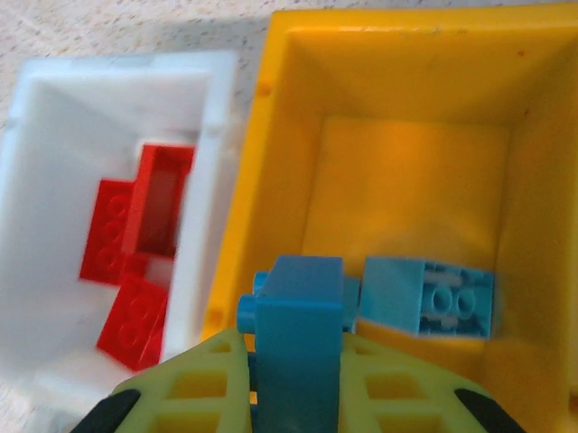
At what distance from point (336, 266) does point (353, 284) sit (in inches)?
3.78

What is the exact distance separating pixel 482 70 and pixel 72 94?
196 millimetres

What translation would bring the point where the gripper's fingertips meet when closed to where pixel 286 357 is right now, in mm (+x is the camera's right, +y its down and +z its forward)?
(-2, -7, -21)

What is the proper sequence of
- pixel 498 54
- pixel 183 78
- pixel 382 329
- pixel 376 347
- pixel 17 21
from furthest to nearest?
pixel 17 21
pixel 382 329
pixel 183 78
pixel 498 54
pixel 376 347

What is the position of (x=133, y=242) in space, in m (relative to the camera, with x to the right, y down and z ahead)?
(-0.086, 0.012, 0.193)

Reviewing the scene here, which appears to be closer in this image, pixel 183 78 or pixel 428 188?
pixel 183 78

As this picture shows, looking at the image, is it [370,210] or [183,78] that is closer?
[183,78]

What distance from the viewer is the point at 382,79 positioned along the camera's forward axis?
0.517ft

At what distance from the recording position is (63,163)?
0.193 metres

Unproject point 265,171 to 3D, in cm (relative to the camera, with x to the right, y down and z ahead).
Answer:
(-1.0, -1.9, 13.7)

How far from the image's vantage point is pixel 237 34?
0.239 m

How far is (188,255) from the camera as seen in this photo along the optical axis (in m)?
0.134

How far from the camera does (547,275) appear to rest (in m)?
0.116

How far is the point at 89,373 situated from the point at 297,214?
0.459 ft

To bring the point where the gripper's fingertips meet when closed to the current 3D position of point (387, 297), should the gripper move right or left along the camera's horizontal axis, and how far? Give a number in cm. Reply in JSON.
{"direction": "right", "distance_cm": 4.3}

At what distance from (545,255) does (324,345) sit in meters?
0.096

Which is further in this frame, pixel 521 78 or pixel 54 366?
pixel 54 366

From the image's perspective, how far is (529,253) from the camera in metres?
0.134

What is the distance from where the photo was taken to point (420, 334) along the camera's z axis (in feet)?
0.471

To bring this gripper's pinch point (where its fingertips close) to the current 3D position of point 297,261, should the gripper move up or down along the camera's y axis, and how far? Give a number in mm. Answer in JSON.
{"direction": "up", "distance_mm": 24}

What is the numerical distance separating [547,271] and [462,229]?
0.063 metres

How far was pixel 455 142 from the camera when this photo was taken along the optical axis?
0.186 metres

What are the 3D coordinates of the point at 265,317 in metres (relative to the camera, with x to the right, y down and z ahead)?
(-0.005, 0.019, 0.070)

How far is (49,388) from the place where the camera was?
0.596 feet

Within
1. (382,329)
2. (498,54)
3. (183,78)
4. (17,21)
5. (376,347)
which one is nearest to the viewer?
(376,347)

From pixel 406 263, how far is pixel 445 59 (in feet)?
0.276

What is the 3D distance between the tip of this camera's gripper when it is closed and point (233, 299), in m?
0.043
